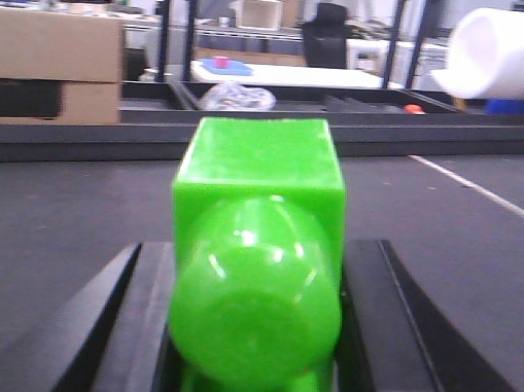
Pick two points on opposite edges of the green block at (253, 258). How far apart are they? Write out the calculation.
Actual size ≈ 3.2 cm
Opposite edges: (175, 255), (342, 262)
Apparent size = √((342 - 175)² + (262 - 255)²) = 167 px
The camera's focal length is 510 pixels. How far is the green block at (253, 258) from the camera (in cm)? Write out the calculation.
Distance = focal length × actual size / apparent size = 510 × 3.2 / 167 = 9.8 cm
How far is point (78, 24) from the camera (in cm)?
90.2
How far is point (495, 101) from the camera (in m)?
1.713
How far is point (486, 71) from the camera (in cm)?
181.7
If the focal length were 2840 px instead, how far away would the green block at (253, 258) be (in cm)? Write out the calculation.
Distance = focal length × actual size / apparent size = 2840 × 3.2 / 167 = 54.4 cm
